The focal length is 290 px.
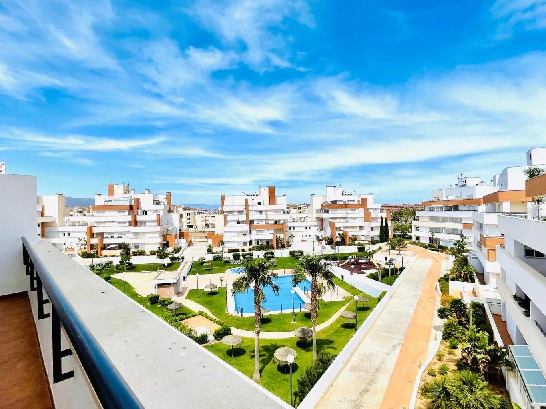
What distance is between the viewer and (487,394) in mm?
9970

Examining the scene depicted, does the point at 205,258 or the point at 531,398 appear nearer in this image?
the point at 531,398

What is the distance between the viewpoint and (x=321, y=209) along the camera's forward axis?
58745 millimetres

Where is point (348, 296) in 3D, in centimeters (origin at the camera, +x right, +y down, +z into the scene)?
(730, 886, 2725)

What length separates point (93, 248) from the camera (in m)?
45.6

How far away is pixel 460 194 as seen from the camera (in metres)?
46.1

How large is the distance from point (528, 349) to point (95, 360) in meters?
15.9

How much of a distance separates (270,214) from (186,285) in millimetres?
23100

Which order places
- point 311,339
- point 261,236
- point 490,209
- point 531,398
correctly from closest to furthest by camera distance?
point 531,398 → point 311,339 → point 490,209 → point 261,236

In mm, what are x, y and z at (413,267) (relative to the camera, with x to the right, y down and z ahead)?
(17000, 7675, 34160)

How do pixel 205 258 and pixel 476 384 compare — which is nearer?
pixel 476 384

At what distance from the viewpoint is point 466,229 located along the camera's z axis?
41.0 metres

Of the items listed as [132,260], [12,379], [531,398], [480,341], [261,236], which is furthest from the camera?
[261,236]

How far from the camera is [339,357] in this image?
1375 centimetres

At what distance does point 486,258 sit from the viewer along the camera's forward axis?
22015mm

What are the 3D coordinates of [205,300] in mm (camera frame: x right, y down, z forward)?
(-6256, 8949, 26668)

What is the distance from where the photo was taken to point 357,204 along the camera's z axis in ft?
178

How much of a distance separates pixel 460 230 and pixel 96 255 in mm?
55391

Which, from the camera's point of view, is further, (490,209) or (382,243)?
(382,243)

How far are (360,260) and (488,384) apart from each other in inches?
1138

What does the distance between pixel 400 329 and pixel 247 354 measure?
32.2 ft

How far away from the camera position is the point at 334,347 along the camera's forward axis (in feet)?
56.5

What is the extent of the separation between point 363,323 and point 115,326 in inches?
714
